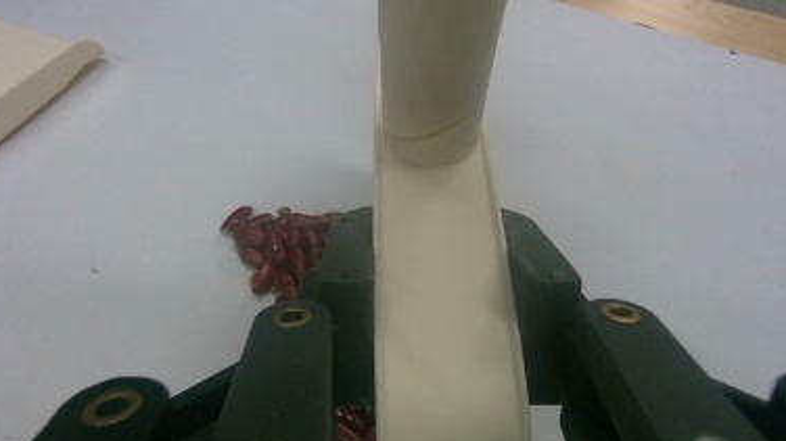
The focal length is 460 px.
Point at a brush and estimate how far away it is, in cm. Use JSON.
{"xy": [446, 314], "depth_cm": 7.9}
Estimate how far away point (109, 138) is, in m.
0.22
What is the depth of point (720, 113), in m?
0.25
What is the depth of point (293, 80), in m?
0.25
